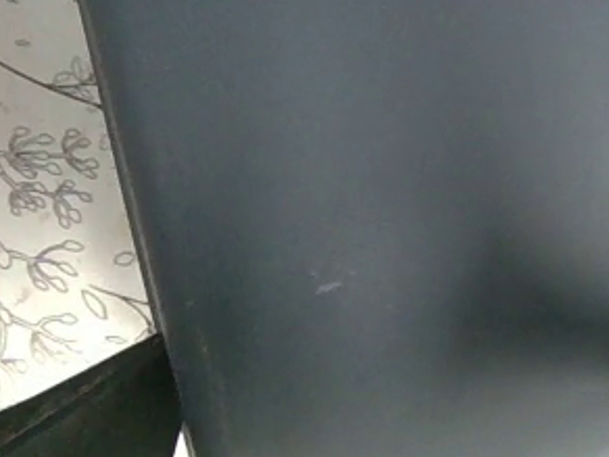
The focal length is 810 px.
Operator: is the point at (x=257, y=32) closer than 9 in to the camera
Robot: yes
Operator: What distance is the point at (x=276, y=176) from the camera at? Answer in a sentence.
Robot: The point at (x=276, y=176) lies at roughly 5.0 in from the camera.
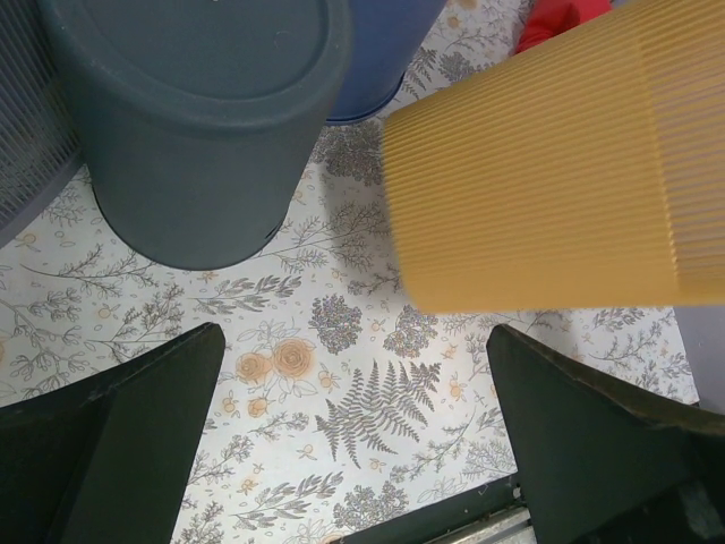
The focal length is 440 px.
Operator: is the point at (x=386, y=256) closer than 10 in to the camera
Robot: no
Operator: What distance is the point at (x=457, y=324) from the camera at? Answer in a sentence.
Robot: The point at (x=457, y=324) lies at roughly 20.8 in from the camera.
